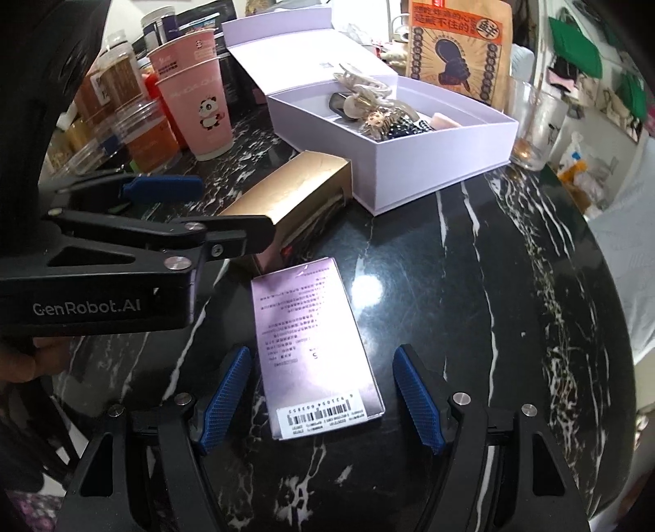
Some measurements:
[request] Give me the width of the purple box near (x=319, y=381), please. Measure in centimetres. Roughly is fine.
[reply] 5 centimetres
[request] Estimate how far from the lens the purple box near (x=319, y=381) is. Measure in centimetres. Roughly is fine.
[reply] 11 centimetres
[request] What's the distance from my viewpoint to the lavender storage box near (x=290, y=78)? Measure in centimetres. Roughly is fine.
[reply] 27 centimetres
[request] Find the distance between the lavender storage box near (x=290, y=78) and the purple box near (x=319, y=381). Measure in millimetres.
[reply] 365 millimetres
